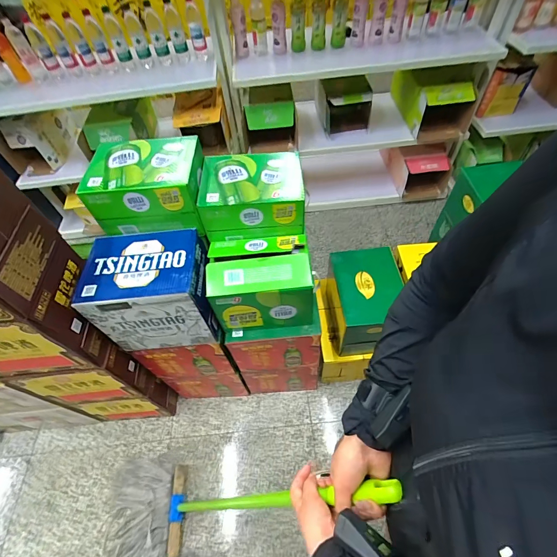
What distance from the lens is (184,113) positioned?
159.3 cm

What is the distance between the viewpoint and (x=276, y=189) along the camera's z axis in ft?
2.788

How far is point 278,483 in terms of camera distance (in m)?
1.223

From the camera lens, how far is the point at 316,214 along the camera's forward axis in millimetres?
2184

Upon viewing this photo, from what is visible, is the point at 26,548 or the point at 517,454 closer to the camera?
the point at 517,454

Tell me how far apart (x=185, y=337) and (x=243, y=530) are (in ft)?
2.597

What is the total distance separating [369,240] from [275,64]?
1091mm

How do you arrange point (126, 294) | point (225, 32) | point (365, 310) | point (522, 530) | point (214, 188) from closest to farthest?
point (522, 530) → point (126, 294) → point (214, 188) → point (365, 310) → point (225, 32)

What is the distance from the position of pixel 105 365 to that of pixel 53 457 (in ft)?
2.601

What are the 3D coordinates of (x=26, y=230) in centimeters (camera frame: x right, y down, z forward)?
(-53.5, -10.2, 67.6)

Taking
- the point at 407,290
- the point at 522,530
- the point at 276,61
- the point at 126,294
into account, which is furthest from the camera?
the point at 276,61

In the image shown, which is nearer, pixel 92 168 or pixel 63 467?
pixel 92 168

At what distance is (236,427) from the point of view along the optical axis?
4.440 ft

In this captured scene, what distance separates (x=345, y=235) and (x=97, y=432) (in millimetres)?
1659

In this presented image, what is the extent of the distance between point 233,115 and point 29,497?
1970 mm

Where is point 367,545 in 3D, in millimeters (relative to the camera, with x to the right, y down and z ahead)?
(98, 294, 351)

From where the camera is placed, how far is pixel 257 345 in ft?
3.279

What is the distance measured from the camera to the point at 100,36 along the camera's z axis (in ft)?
4.715

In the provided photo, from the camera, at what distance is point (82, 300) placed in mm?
749

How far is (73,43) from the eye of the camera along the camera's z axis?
138.9cm

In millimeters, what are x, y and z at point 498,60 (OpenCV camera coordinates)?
(1168, -1159, 1694)

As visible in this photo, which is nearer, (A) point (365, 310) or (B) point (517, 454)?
(B) point (517, 454)

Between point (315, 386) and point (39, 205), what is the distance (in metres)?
1.909
